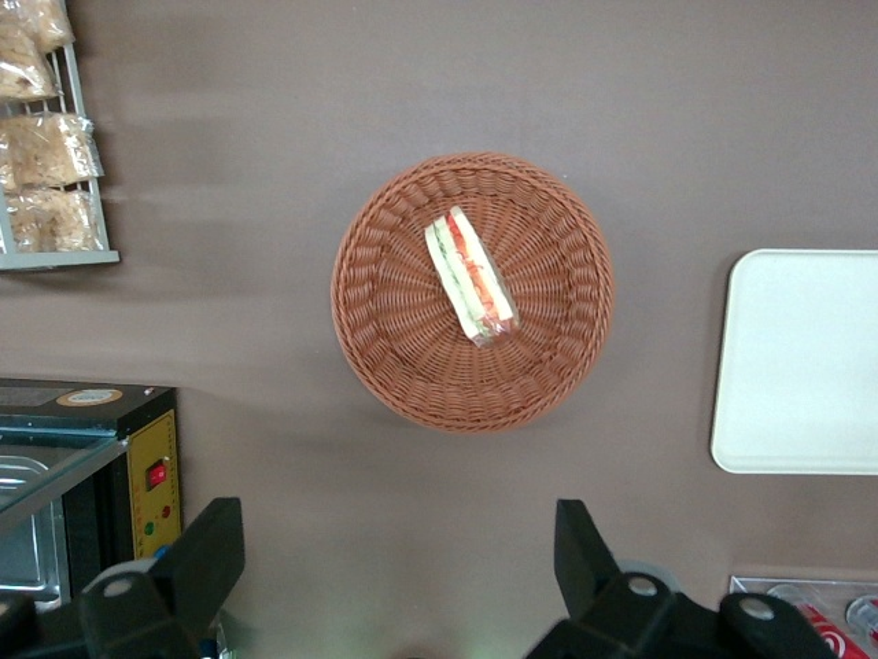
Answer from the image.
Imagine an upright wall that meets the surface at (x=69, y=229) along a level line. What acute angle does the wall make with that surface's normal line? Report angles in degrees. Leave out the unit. 3
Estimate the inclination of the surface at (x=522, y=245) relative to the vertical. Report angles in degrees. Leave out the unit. 89
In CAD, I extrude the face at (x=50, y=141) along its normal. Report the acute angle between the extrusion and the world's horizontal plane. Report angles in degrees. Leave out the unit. 88
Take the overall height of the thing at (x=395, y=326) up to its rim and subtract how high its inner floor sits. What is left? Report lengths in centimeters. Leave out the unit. 4.6
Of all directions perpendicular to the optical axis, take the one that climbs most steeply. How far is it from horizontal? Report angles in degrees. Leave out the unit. 10
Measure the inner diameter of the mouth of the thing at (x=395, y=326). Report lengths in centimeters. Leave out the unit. 27.4
